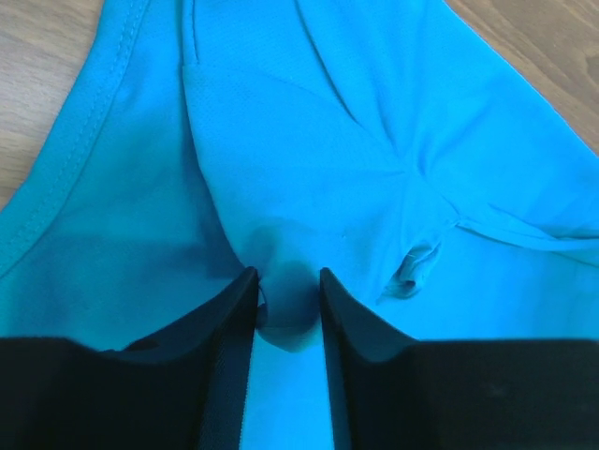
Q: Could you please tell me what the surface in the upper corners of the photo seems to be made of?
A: Wood
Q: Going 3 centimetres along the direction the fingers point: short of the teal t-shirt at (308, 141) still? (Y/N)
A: Y
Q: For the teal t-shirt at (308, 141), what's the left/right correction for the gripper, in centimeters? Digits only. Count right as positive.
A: 0.9
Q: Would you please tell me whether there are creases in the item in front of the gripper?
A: Yes, there are
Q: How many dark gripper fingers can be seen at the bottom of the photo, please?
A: Two
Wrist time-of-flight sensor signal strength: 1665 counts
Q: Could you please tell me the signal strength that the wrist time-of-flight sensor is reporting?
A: 1665 counts
